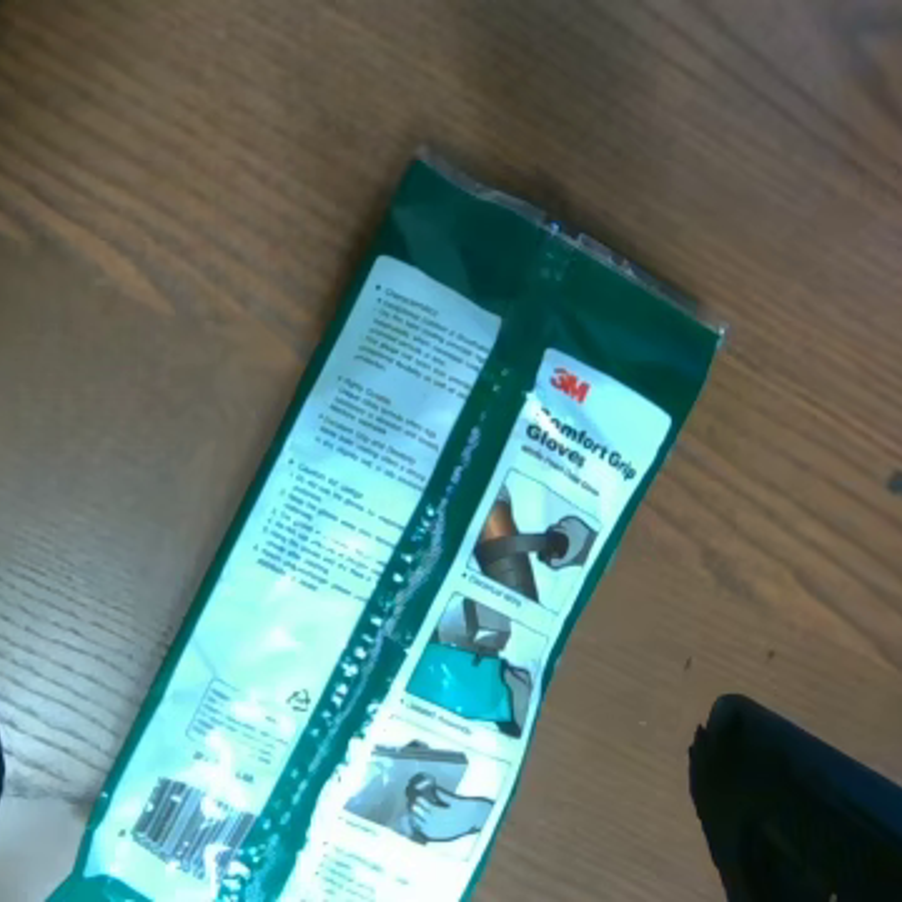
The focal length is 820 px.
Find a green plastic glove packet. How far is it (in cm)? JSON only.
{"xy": [311, 785], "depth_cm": 28.1}
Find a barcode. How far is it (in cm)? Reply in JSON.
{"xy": [194, 828], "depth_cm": 28.0}
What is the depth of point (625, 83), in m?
0.343
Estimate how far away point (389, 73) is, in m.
0.331
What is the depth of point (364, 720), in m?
0.280
